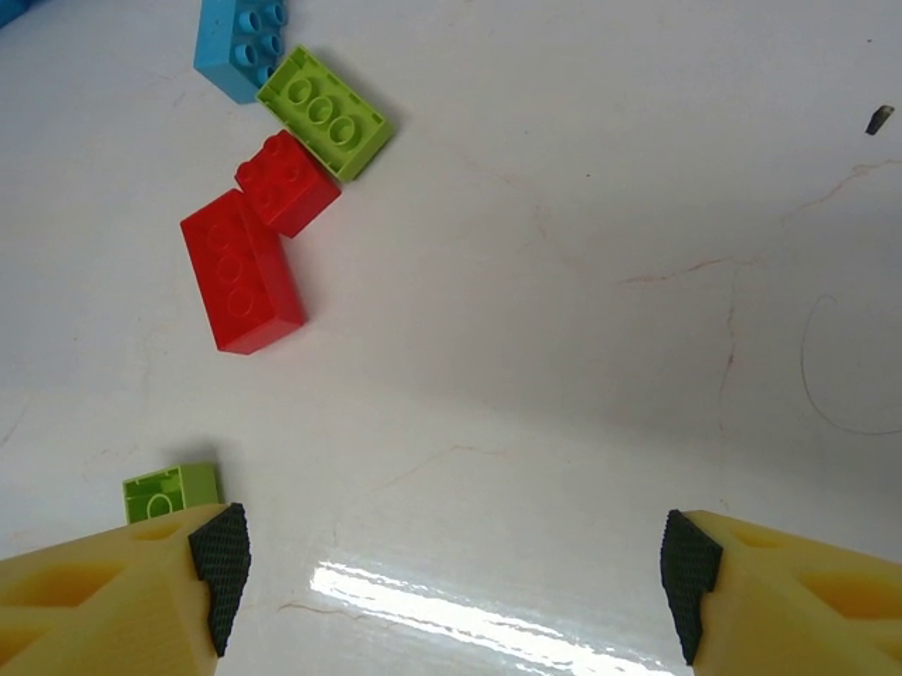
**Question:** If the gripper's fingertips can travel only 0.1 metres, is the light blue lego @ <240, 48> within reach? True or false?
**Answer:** false

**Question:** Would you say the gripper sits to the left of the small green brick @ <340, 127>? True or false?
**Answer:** false

